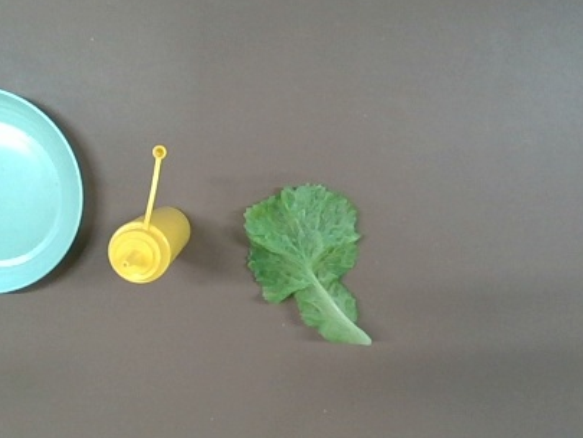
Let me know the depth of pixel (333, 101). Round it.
approximately 55 cm

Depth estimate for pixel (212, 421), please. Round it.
approximately 58 cm

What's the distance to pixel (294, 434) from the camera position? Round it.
approximately 58 cm

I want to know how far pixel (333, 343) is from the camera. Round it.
approximately 58 cm

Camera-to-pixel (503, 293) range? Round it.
approximately 58 cm

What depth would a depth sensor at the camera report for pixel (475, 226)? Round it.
approximately 57 cm

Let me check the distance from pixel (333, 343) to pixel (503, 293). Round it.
approximately 18 cm

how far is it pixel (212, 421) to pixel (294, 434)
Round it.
approximately 9 cm

